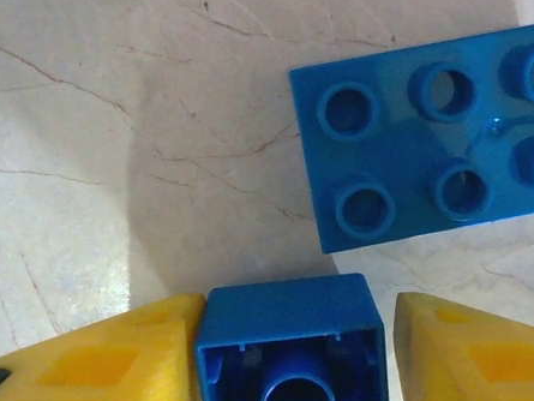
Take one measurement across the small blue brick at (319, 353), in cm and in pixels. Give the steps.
Physical size ~ 3.1 cm
Edges: (197, 362), (385, 349)
Size in the image = sqrt((385 - 197)**2 + (362 - 349)**2) = 188 px
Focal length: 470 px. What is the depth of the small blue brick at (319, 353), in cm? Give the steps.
Depth = focal length * physical size / size in the image = 470 * 3.1 / 188 = 7.8 cm
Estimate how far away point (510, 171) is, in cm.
7.6
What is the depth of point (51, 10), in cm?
8.9
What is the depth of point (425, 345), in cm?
7.2
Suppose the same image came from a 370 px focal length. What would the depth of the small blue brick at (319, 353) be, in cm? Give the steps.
Depth = focal length * physical size / size in the image = 370 * 3.1 / 188 = 6.1 cm
